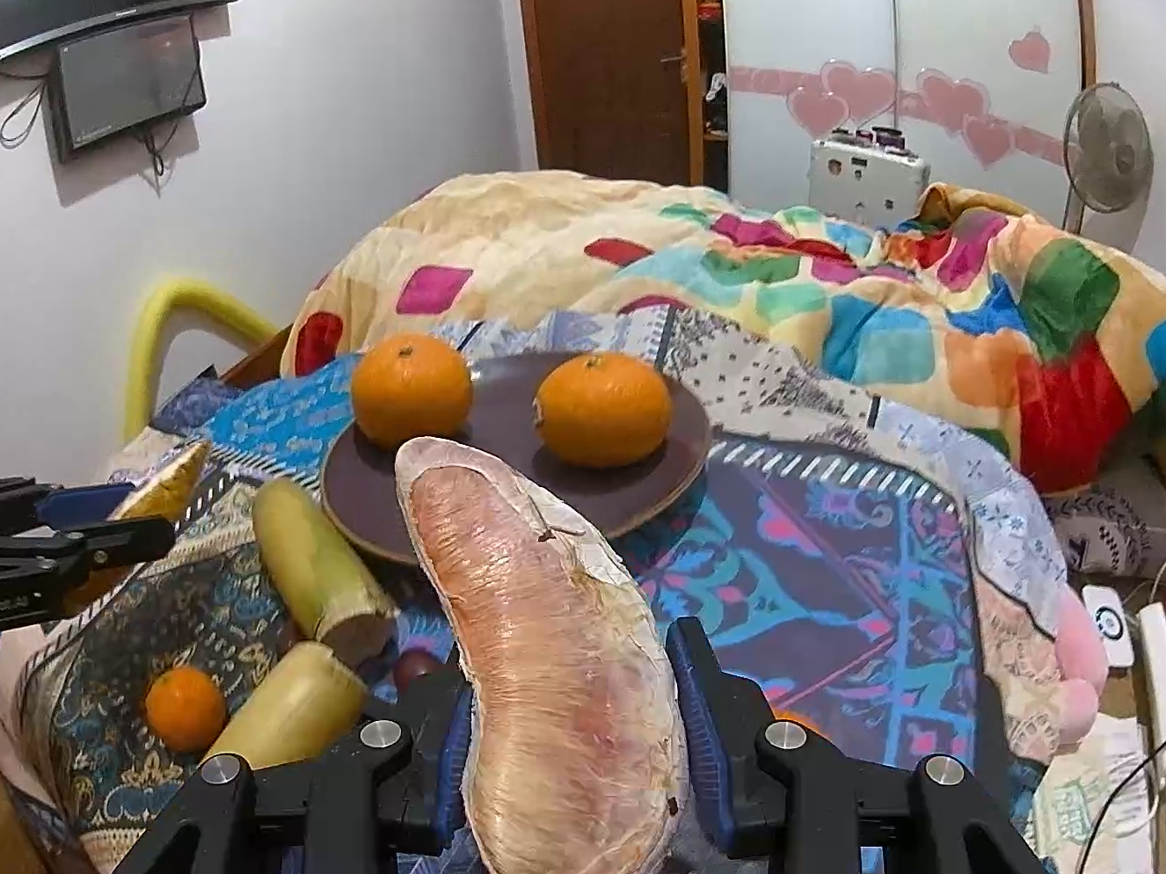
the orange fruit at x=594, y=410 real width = 62 millimetres
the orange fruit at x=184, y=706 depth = 146 millimetres
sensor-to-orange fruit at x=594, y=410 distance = 233 millimetres
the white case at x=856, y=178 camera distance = 1226 millimetres
